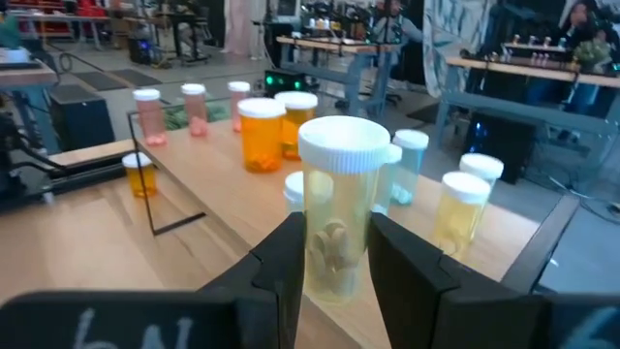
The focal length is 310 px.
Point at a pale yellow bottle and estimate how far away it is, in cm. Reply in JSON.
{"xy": [340, 210], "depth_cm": 10.0}
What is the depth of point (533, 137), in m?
2.428
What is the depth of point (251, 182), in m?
0.301
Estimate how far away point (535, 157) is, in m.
2.899
